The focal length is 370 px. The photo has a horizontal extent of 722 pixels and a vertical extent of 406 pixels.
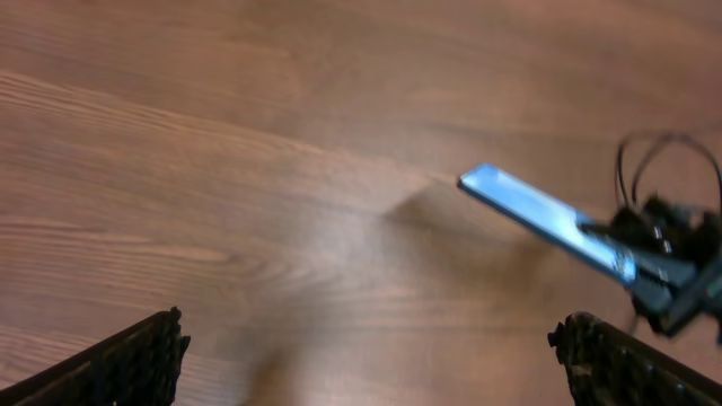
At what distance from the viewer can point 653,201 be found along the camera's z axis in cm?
36.8

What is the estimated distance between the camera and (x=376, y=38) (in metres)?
0.526

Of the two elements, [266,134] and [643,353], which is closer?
[643,353]

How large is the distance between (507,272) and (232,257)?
36.6 centimetres

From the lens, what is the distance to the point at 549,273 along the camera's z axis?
1.700 ft

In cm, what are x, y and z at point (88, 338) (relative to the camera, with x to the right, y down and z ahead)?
(-31.3, 15.5, 41.5)

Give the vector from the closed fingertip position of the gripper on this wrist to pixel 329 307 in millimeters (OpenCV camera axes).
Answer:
(-39, 97, 366)

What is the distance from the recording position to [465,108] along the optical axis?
1.749ft

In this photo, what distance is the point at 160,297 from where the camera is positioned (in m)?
0.432

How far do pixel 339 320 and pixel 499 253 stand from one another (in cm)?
23.8

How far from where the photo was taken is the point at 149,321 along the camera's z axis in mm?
83

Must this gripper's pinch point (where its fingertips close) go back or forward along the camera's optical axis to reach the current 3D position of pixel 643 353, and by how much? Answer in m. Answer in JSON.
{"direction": "back", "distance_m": 0.026}

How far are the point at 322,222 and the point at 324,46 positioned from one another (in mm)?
247

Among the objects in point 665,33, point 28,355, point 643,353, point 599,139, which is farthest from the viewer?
point 665,33

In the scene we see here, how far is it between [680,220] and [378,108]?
1.154 feet

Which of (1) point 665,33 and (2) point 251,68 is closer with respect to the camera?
(2) point 251,68

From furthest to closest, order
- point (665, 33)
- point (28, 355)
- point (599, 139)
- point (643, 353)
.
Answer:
point (665, 33), point (599, 139), point (28, 355), point (643, 353)

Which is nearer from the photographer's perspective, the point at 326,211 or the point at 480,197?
the point at 480,197

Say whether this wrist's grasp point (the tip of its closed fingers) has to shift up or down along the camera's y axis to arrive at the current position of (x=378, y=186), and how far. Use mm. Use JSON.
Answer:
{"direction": "up", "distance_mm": 57}

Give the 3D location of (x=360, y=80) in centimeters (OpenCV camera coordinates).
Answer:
(-0.2, -17.2, 51.2)

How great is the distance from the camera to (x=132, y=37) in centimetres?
46.9

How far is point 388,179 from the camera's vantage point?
0.498 metres

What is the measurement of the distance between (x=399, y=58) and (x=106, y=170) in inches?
16.21

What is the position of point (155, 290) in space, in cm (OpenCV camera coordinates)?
(-24.6, 10.3, 43.2)

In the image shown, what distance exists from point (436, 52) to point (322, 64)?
0.171 metres

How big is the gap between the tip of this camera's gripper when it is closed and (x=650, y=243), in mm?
309

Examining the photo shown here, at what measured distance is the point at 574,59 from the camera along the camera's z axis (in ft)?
1.902
